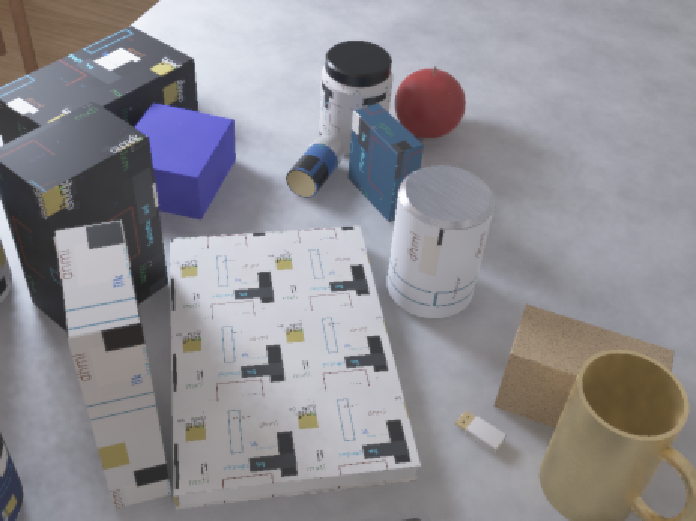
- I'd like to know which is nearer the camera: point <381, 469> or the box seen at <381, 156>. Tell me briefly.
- Should be point <381, 469>.
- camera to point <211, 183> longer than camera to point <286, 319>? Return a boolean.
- True
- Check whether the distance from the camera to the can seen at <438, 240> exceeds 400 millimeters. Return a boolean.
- True
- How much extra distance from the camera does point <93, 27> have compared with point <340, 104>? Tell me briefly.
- Depth difference is 1486 millimeters.
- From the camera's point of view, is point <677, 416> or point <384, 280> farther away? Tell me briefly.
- It's point <384, 280>.
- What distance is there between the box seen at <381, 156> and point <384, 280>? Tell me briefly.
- My estimate is 112 millimeters.
